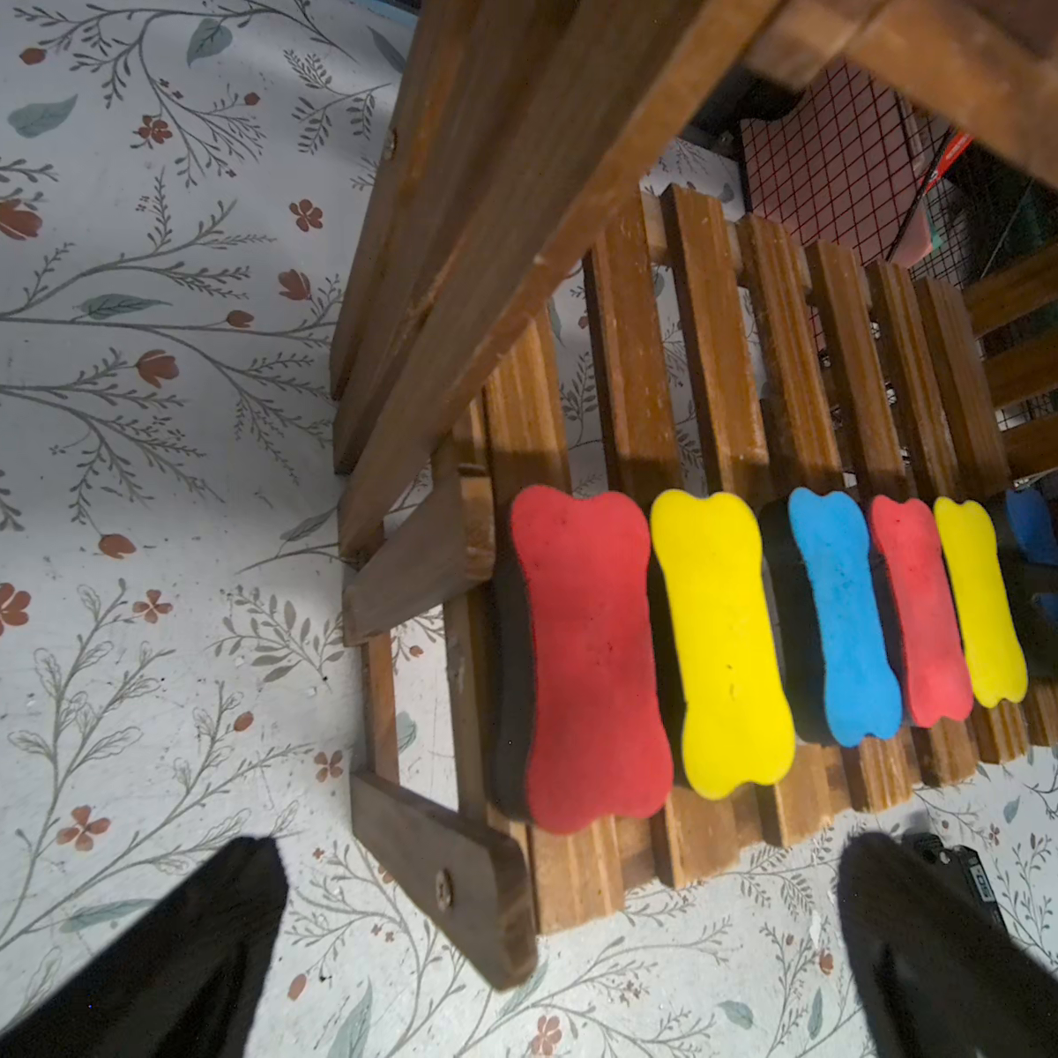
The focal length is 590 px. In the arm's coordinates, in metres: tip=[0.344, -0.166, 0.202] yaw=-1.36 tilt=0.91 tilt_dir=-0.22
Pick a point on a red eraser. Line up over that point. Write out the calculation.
Red eraser: pixel (590, 659)
Where the gripper would land: (496, 845)
Offset right in the picture: about 0.019 m
Offset up in the picture: about 0.033 m
Picture right, in the arm's axes = (cos(yaw), sin(yaw)) = (cos(-1.36), sin(-1.36)) = (0.209, -0.978)
Picture up, in the arm's axes = (-sin(yaw), cos(yaw)) = (0.978, 0.209)
Move = offset right * picture right + offset up * picture up = 0.019 * (0.209, -0.978) + 0.033 * (0.978, 0.209) = (0.036, -0.012) m
Goal = tip + move = (0.344, -0.166) + (0.036, -0.012) = (0.380, -0.178) m
Length of the move = sqrt(0.036^2 + (-0.012)^2) = 0.038 m
Lined up to begin with (within 0.02 m)? 0.038 >= 0.02, so no
